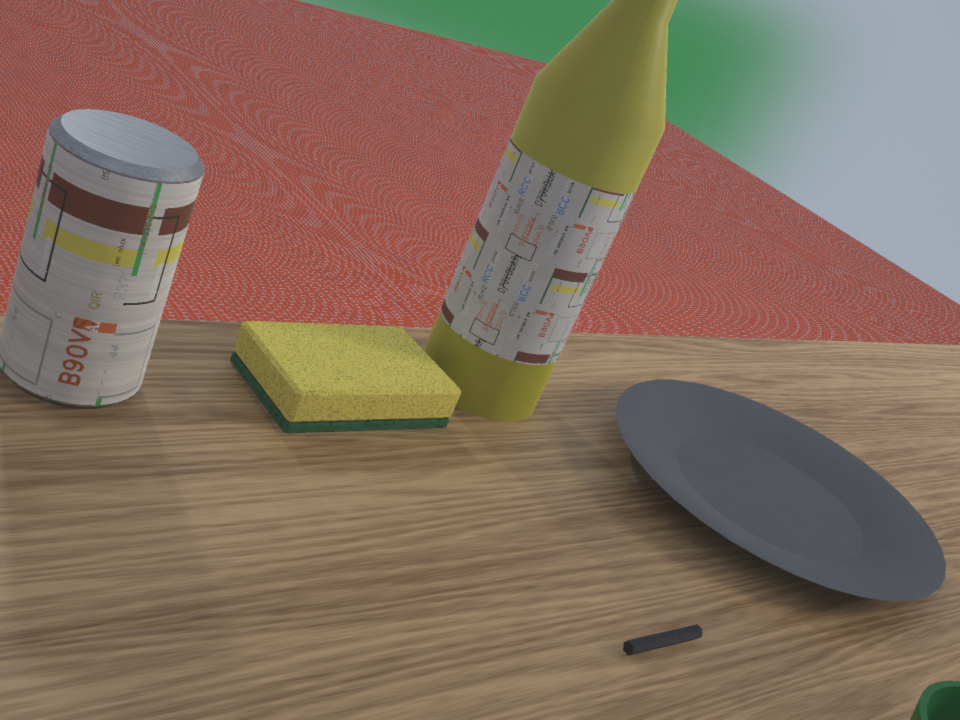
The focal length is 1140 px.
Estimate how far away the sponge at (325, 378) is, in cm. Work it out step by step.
True size ≈ 11.5 cm
Opposite edges: (241, 375), (454, 383)
Size in pixels = √((454 - 241)² + (383 - 375)²) = 213 px
Depth = focal length × true size / size in pixels = 1140 × 11.5 / 213 = 61.5 cm
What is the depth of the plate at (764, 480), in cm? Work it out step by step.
True size ≈ 21.7 cm
Opposite edges: (619, 398), (942, 582)
Size in pixels = √((942 - 619)² + (582 - 398)²) = 372 px
Depth = focal length × true size / size in pixels = 1140 × 21.7 / 372 = 66.5 cm
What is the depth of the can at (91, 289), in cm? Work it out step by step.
True size ≈ 13.3 cm
Opposite edges: (62, 406), (134, 117)
Size in pixels = √((134 - 62)² + (406 - 117)²) = 298 px
Depth = focal length × true size / size in pixels = 1140 × 13.3 / 298 = 50.9 cm
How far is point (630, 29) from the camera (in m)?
0.586
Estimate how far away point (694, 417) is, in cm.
75.8
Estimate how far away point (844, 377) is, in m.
0.982
